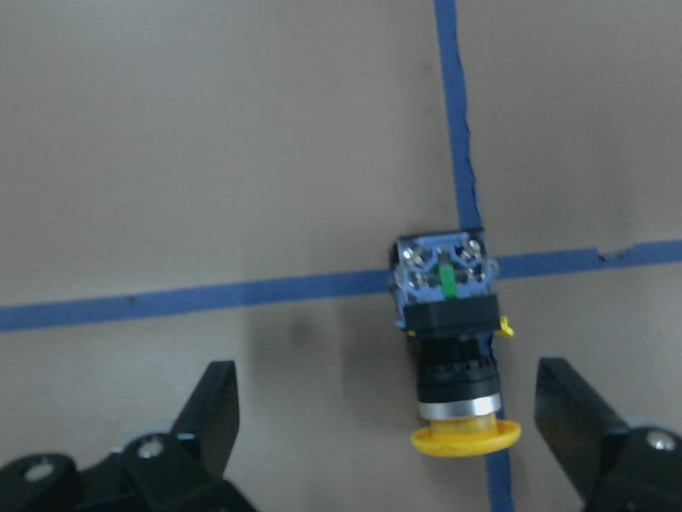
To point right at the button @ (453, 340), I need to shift 25 millimetres to the right and 5 millimetres up.
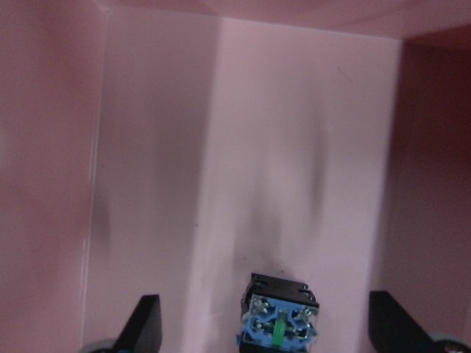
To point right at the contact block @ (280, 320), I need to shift 9 millimetres to the right and 11 millimetres down.
